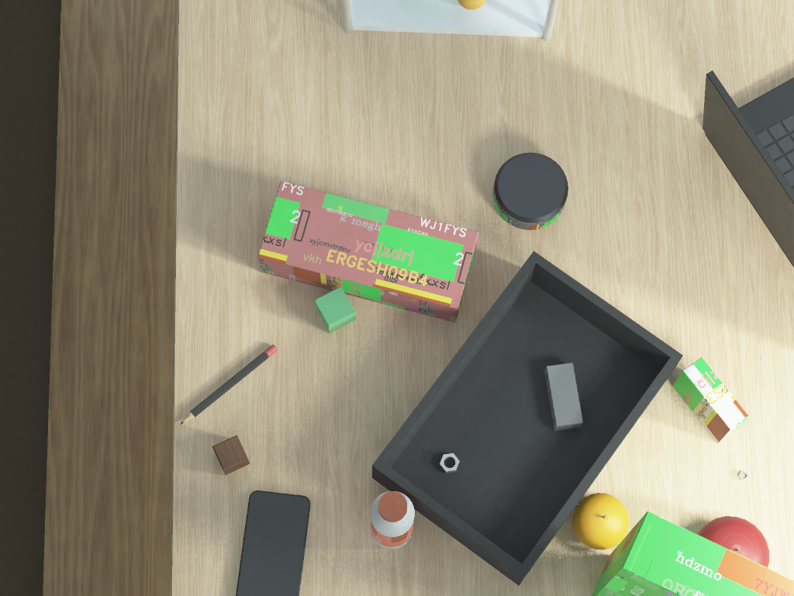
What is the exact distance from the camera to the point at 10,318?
2.45 metres

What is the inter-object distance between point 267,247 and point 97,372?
76.8cm

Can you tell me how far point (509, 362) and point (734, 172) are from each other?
343 mm

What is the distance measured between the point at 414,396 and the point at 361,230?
0.642ft

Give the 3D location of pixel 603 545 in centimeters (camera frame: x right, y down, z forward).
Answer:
(22.3, 26.7, 199.0)

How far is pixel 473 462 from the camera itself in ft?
6.73

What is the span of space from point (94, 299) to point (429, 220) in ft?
2.84

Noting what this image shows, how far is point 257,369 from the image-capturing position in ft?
6.83

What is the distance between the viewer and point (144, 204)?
281.7 cm

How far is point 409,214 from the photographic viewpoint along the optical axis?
2.07 meters

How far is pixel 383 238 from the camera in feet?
6.76

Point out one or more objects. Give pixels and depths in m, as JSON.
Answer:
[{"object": "bottle", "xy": [391, 519], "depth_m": 1.887}, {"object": "cube", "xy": [231, 455], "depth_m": 2.023}]

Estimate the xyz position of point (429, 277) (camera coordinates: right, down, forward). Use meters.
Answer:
(0.036, -0.023, 2.050)

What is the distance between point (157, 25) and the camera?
2899mm

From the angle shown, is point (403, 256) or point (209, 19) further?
point (209, 19)

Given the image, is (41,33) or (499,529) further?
(41,33)

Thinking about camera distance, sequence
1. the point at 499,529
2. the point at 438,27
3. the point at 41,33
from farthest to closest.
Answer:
1. the point at 41,33
2. the point at 438,27
3. the point at 499,529

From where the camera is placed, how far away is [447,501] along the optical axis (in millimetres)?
2039
